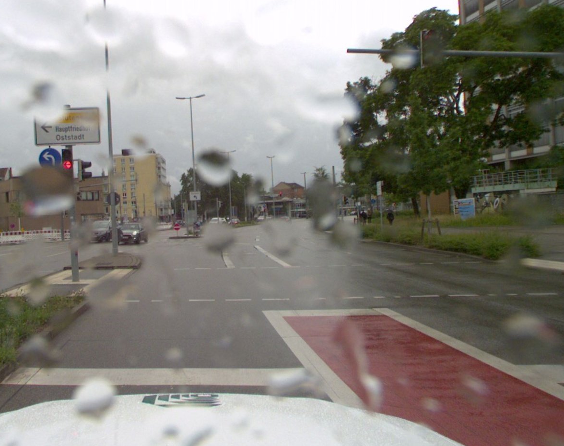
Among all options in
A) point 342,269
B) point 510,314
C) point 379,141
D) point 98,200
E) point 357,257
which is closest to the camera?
point 510,314

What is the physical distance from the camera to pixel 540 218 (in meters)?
33.1

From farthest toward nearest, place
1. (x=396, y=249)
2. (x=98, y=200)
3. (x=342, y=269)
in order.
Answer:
1. (x=98, y=200)
2. (x=396, y=249)
3. (x=342, y=269)

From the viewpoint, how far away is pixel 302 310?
25.9 ft

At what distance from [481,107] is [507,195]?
33.9 ft

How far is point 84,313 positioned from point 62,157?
555 cm

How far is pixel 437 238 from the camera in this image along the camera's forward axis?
823 inches

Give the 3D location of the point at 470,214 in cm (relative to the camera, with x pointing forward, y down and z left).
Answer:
(3613, -62, -1236)

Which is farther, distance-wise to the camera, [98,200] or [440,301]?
[98,200]

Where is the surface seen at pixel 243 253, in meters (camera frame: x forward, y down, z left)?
(21.10, 1.34, 1.90)

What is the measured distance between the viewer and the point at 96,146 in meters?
11.7

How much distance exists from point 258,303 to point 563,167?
42.8 metres

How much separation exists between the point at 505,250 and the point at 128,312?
13.0 metres

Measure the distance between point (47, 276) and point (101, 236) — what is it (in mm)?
22457

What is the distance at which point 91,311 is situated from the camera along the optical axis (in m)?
7.48

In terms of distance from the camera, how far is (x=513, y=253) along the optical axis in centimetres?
1661

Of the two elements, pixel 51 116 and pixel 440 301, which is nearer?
pixel 440 301

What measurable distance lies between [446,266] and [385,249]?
6.68 m

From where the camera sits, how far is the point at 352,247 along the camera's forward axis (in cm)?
2405

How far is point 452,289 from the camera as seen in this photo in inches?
411

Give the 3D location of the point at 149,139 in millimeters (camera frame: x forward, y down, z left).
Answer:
(11867, -2178, 3548)

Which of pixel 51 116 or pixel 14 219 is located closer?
pixel 51 116

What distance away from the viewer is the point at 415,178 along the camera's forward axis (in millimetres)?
22506
